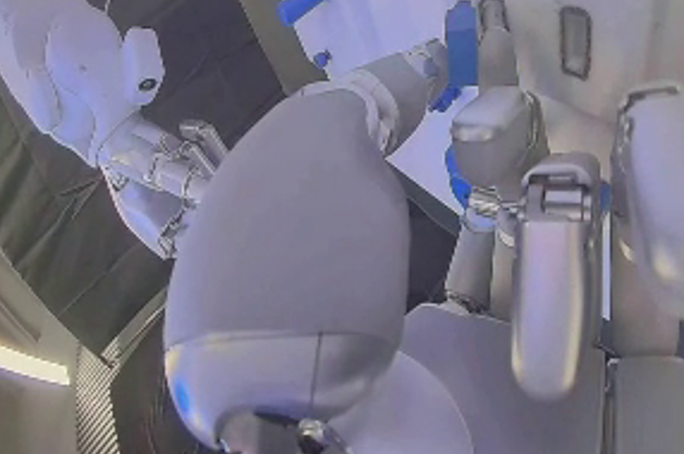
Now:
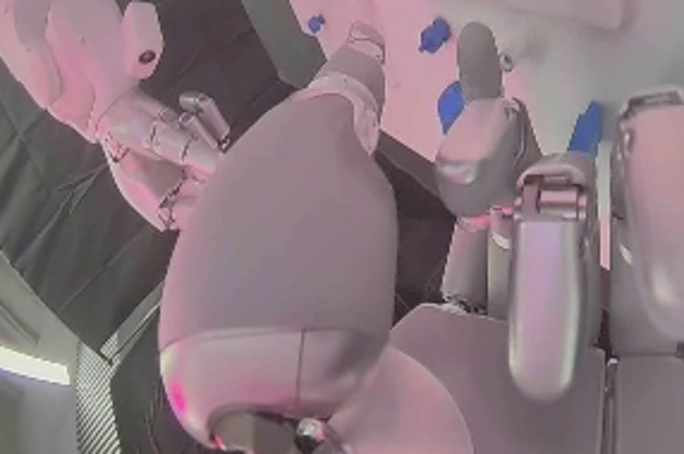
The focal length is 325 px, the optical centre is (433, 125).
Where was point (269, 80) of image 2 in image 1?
[273, 91]
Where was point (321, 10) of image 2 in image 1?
[328, 47]
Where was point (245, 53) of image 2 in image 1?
[248, 62]
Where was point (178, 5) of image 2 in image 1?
[182, 13]
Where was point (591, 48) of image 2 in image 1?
[604, 135]
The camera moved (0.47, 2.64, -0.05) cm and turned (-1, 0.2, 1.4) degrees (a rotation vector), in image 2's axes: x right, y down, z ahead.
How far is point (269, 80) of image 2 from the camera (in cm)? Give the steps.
In image 1: (273, 91)
Lens distortion: too large to triangulate
Depth ≈ 124.2 cm
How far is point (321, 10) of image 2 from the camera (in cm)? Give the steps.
In image 1: (328, 47)
Lens distortion: too large to triangulate
Depth ≈ 28.2 cm
